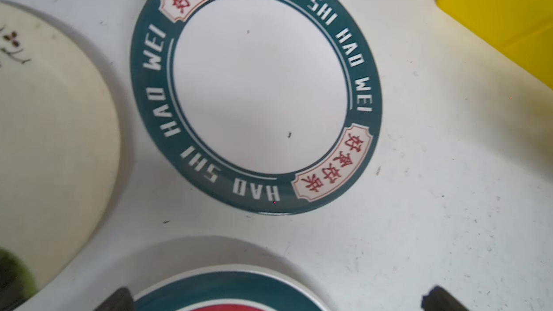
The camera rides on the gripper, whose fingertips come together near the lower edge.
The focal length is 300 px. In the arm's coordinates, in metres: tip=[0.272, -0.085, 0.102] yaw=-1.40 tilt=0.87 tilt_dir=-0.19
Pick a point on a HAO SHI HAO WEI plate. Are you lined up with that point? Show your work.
HAO SHI HAO WEI plate: at (257, 91)
Spot straight below the gripper: (224, 277)
Gap right in the picture: about 0.022 m
Gap up in the picture: about 0.113 m
Picture right, in the arm's axes = (cos(yaw), sin(yaw)) = (cos(-1.40), sin(-1.40)) = (0.170, -0.985)
Picture up, in the arm's axes = (-sin(yaw), cos(yaw)) = (0.985, 0.170)
Move = gap right * picture right + gap up * picture up = 0.022 * (0.170, -0.985) + 0.113 * (0.985, 0.170) = (0.115, -0.002) m
Target = tip + move = (0.272, -0.085) + (0.115, -0.002) = (0.387, -0.087) m
Distance to move = sqrt(0.115^2 + (-0.002)^2) = 0.115 m
Lined up (within 0.02 m)? 0.115 >= 0.02, so no
